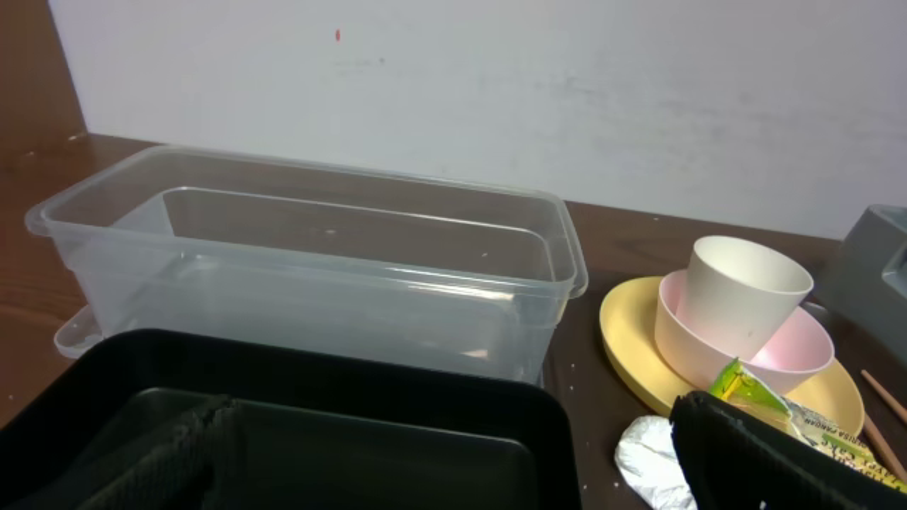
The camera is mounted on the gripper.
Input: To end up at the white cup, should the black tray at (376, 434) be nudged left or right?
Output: right
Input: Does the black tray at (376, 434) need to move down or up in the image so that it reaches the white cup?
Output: up
